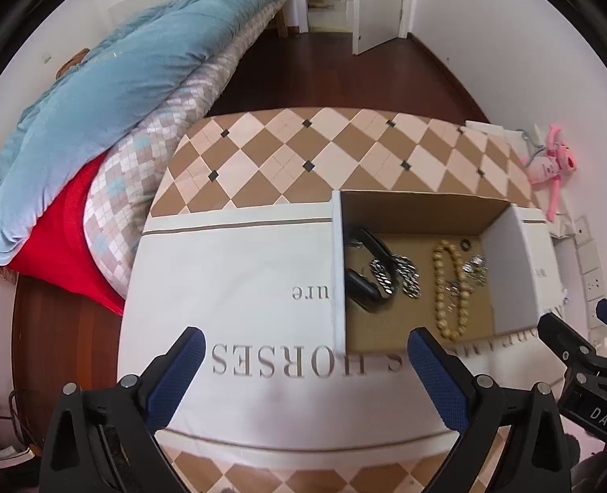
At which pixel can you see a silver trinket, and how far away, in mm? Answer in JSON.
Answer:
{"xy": [473, 265], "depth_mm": 221}

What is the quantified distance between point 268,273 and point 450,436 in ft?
0.836

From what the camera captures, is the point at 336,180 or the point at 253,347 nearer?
the point at 253,347

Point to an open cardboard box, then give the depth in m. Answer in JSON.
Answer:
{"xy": [423, 213], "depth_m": 0.205}

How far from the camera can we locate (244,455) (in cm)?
16.6

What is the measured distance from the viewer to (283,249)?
0.815ft

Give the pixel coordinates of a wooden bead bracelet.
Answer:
(449,289)

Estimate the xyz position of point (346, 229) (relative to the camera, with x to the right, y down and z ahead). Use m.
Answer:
(0.041, -0.017, 0.236)

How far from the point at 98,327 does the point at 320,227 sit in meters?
0.975

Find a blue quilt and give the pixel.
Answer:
[102,85]

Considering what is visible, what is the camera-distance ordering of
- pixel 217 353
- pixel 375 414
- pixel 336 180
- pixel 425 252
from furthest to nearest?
pixel 336 180 → pixel 425 252 → pixel 217 353 → pixel 375 414

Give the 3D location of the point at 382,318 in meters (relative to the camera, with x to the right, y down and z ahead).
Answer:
(0.073, 0.066, 0.213)

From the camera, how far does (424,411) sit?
172 mm

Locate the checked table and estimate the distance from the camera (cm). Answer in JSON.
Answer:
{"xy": [322, 153], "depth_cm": 29.6}

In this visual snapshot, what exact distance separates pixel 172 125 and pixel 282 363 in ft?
1.411

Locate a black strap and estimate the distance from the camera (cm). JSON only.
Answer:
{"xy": [367, 289], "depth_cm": 19.1}

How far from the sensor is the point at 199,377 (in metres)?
0.201

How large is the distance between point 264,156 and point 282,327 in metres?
0.211

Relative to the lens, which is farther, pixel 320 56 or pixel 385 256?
pixel 320 56

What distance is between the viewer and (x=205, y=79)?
1.428 ft

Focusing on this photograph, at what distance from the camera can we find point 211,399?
19.1 cm

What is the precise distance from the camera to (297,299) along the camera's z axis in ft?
0.745

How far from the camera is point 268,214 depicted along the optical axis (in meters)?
0.266
